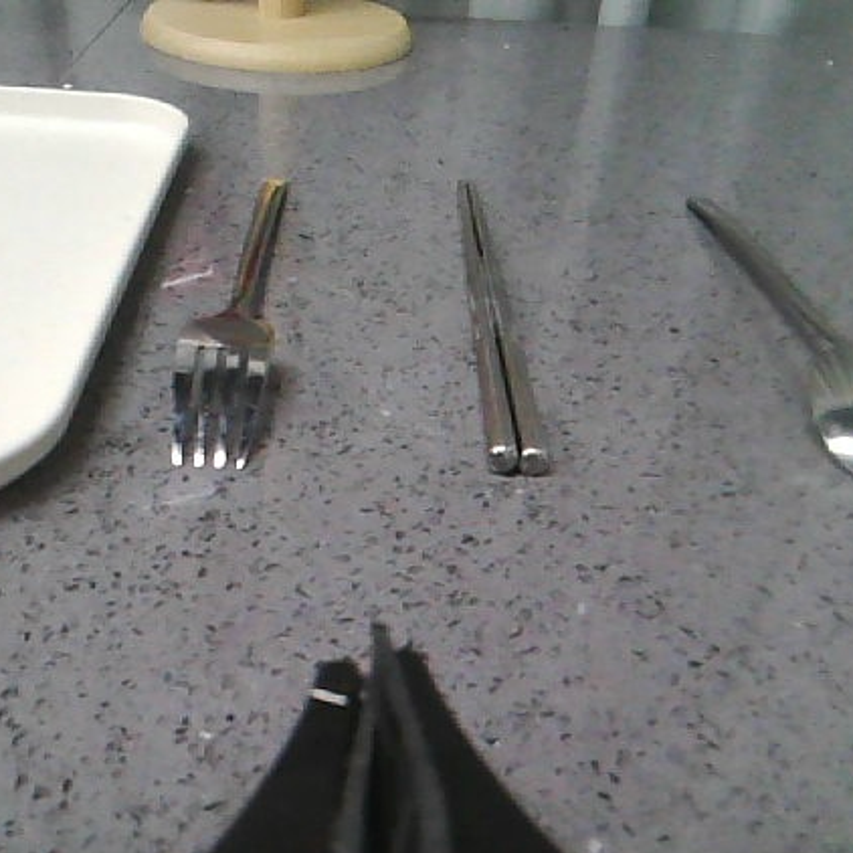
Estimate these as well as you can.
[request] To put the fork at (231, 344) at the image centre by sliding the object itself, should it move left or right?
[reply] Right
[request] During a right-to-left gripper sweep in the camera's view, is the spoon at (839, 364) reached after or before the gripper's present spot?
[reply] Before
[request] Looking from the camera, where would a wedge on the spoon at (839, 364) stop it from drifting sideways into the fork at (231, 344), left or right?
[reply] Left
